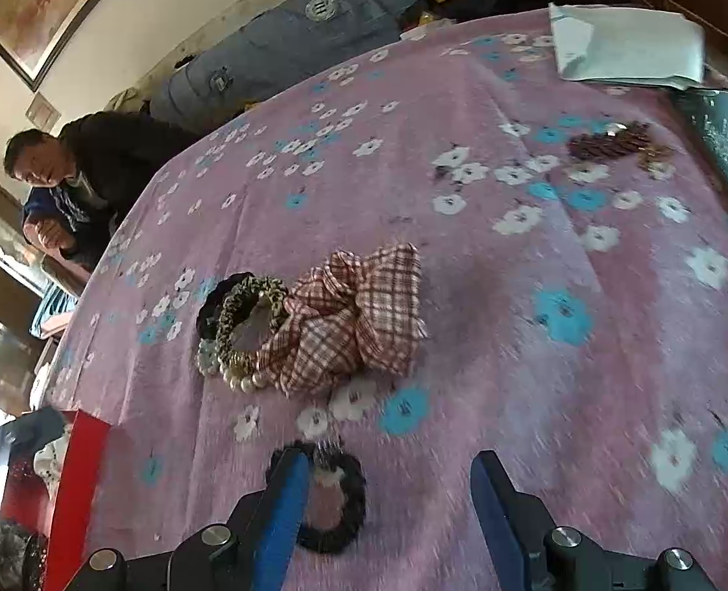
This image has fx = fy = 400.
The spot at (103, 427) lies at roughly 28.4 cm from the camera.
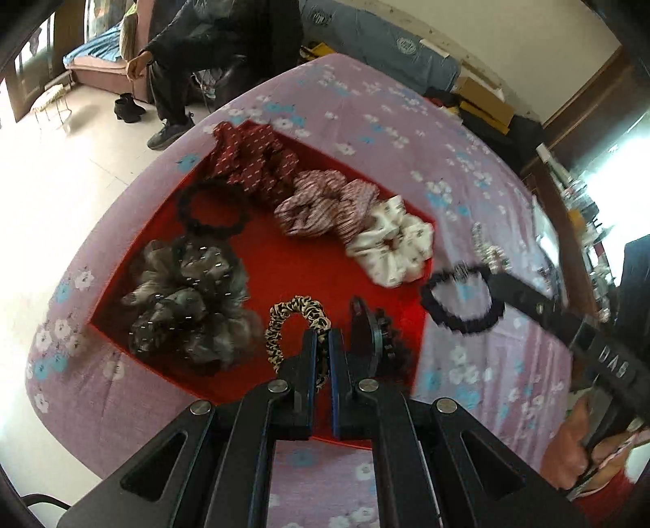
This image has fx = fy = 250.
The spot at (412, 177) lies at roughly 33.7 cm from the camera.
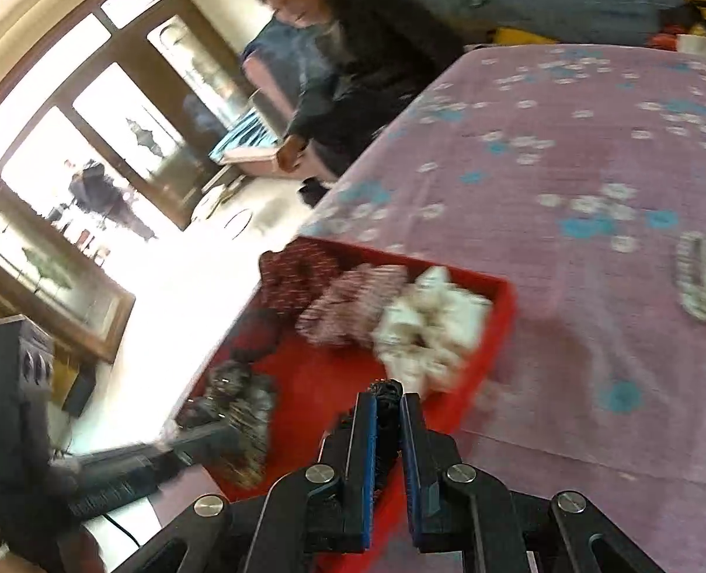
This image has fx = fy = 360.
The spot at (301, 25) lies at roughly 101.1 cm from the camera.
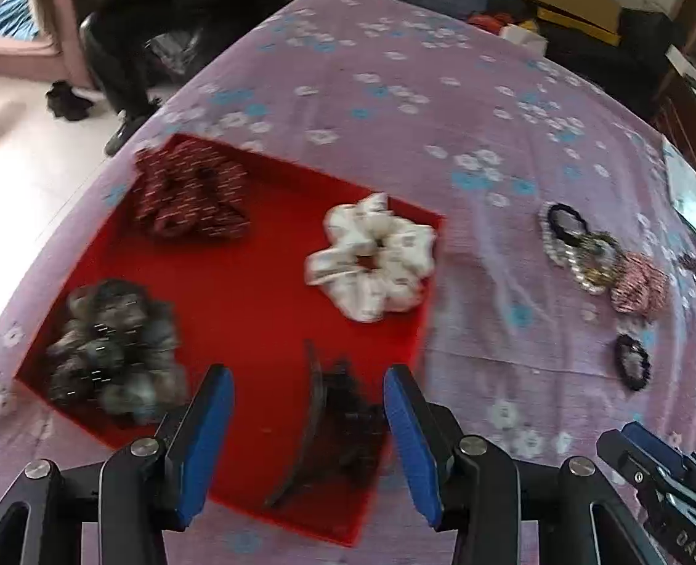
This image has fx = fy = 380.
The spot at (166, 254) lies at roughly 26.2 cm from the camera.
